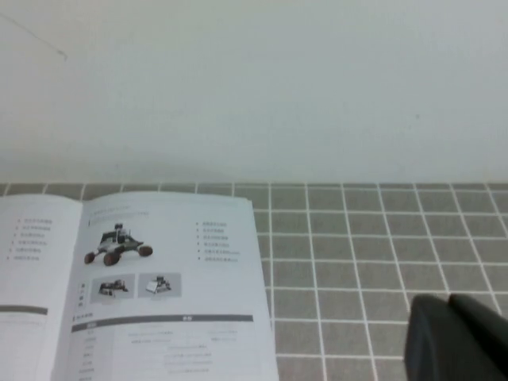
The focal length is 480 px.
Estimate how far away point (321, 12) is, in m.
0.459
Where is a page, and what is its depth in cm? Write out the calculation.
Location: (170, 305)
Edge pixels: (73, 286), (263, 286)
Size in pixels = 263 - 73 = 190 px
Physical size ≈ 19.8 cm
Distance from the camera = focal length · physical size / size in pixels = 480 · 19.8 / 190 = 50.0 cm
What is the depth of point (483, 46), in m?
0.494
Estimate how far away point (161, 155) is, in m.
0.590
